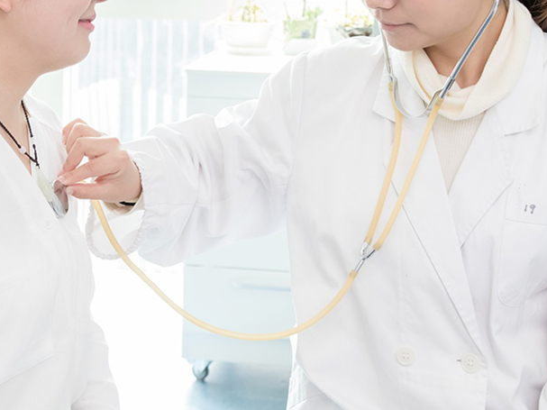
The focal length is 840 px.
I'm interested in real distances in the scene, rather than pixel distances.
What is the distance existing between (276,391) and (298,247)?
1341mm

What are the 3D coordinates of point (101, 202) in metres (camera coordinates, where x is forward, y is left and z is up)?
(1.25, 0.26, 0.00)

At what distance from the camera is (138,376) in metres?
2.58

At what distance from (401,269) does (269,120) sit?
316 millimetres

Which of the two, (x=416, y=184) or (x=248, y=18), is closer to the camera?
(x=416, y=184)

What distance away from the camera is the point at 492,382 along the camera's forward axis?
116 cm

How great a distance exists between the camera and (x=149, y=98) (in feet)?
10.3

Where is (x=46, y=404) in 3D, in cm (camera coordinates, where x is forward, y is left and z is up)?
(103, 28, -24)

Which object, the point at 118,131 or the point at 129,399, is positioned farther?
the point at 118,131

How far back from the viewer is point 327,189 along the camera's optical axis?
1231 mm

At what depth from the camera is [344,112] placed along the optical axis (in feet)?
4.16

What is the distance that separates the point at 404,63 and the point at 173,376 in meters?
1.61

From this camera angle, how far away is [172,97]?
3.14 m

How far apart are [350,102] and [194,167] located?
0.26 m

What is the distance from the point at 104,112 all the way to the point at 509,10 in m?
2.21

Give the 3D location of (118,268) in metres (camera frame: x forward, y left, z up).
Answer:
(3.33, 0.61, -0.25)

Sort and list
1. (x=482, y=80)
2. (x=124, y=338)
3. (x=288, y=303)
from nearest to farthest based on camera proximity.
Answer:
(x=482, y=80)
(x=288, y=303)
(x=124, y=338)

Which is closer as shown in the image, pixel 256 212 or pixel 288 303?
pixel 256 212

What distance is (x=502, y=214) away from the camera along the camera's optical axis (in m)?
1.15

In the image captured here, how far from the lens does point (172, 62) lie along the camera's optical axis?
10.2ft

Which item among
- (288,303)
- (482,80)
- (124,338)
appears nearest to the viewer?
(482,80)

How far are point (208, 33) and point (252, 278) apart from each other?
109cm

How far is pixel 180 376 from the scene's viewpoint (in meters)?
2.59
